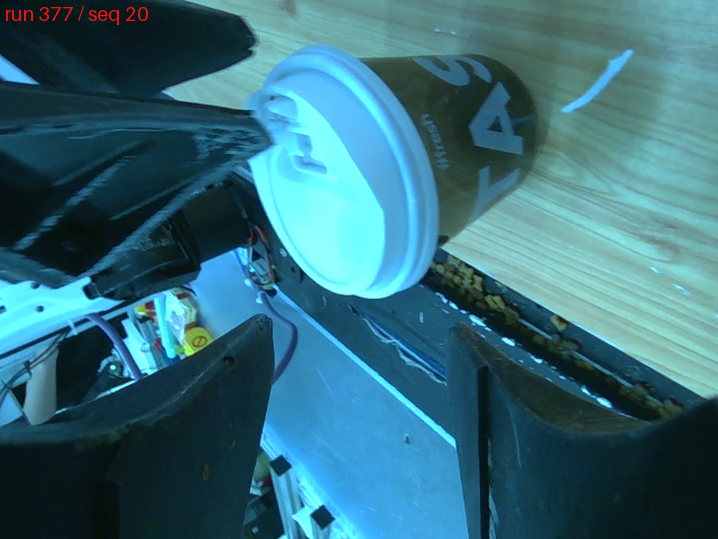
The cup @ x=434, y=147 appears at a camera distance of 156mm.
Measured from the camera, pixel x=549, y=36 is 186mm away.
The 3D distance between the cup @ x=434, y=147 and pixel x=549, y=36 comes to 78mm.
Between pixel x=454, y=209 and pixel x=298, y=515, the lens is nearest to pixel x=454, y=209.
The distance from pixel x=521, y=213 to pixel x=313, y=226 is 112mm.
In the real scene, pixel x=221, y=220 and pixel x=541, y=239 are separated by 311mm, point to point.
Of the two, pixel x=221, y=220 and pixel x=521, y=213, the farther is pixel x=221, y=220.
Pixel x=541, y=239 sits 228mm from the camera.
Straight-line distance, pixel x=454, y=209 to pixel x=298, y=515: 783mm.
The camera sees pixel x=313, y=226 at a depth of 174mm.
